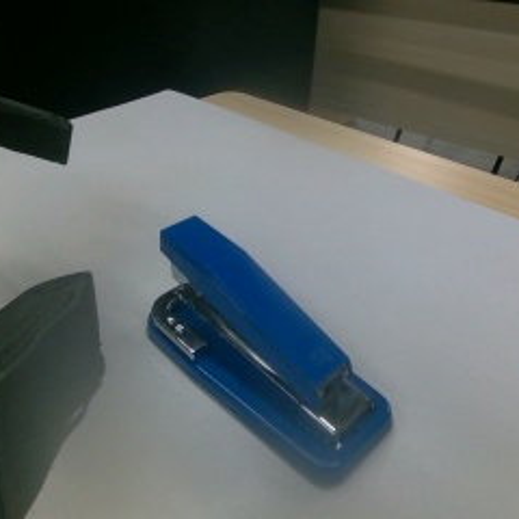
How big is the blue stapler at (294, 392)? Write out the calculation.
Real span ≈ 12.1 cm
Endpoints: (184, 282), (360, 458)
Span in the image = √((360 − 184)² + (458 − 282)²) = 249 px
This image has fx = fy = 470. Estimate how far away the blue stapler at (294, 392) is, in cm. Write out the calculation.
Distance = focal length × real span / span in the image = 470 × 12.1 / 249 = 22.8 cm
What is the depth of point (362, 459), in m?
0.20
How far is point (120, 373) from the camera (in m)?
0.24
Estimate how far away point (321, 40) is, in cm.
154.1
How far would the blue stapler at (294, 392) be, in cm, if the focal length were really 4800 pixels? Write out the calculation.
Distance = focal length × real span / span in the image = 4800 × 12.1 / 249 = 233.3 cm
